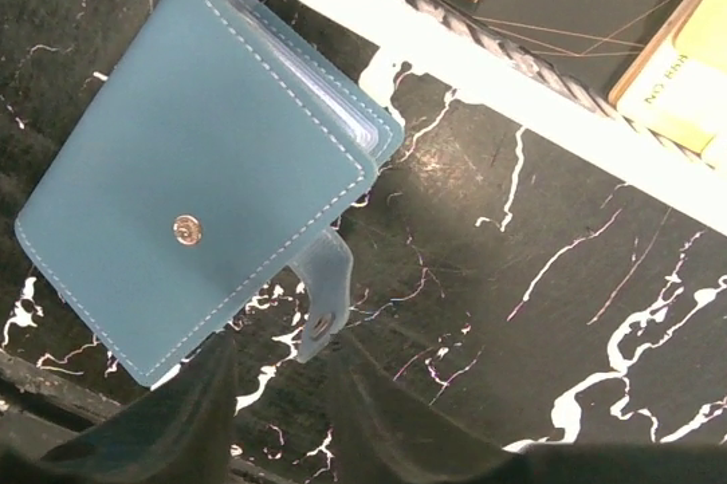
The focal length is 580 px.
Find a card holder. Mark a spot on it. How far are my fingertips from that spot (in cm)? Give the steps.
Where the fingertips would meet: pixel (280, 340), depth ~ 14.9 cm
Card holder: pixel (230, 145), depth ~ 15.2 cm
Ahead = object depth - fingertip depth = 15.2 - 14.9 = 0.3 cm
Right of the fingertips ~ -1.3 cm
Down from the fingertips ~ -5.1 cm
Distance = sqrt(ahead**2 + right**2 + down**2) = sqrt(0.3**2 + (-1.3)**2 + (-5.1)**2) = 5.3 cm
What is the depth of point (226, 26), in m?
0.142
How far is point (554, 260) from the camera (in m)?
0.202
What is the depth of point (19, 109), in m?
0.184
